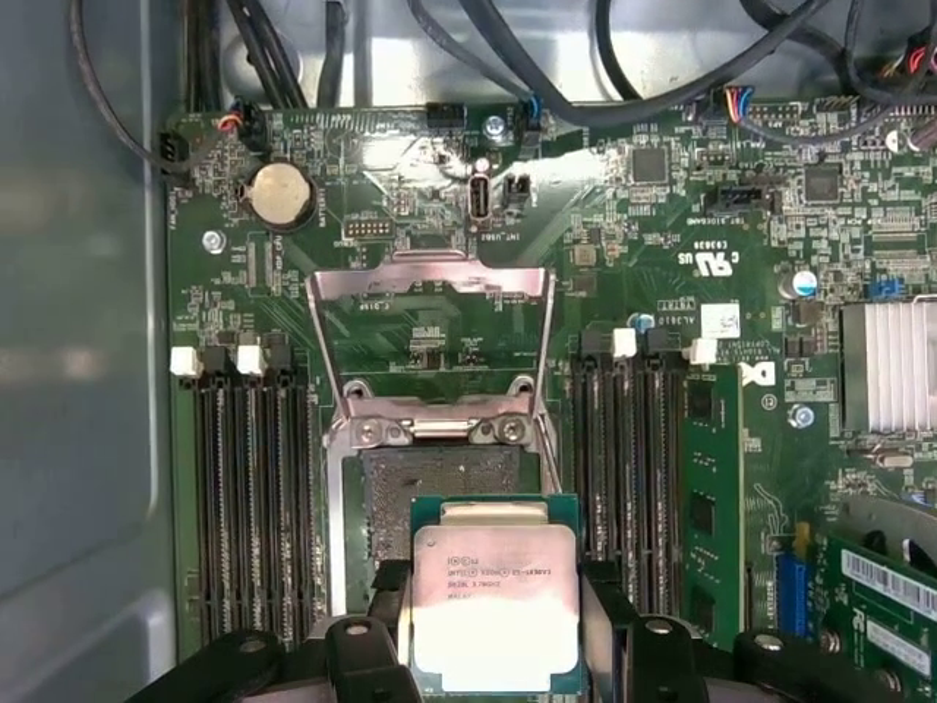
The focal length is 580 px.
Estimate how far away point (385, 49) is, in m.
0.21
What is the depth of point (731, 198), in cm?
18.6
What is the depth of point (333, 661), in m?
0.10
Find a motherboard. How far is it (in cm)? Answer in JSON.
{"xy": [665, 321], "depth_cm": 19.4}
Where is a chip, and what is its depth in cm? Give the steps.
Position in the image: (822, 179)
Opposite edges: (822, 164), (822, 201)
Apparent size = 201 − 164 = 37 px
Actual size ≈ 1.2 cm
Distance = focal length × actual size / apparent size = 580 × 1.2 / 37 = 18.8 cm
